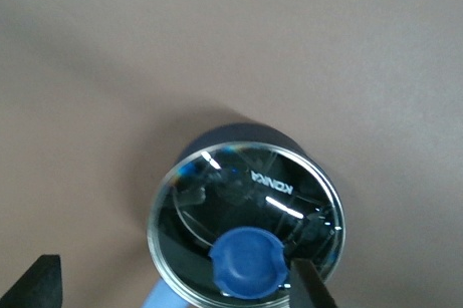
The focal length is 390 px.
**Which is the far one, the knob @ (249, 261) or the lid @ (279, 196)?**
the lid

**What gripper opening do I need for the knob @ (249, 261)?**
0.054 m

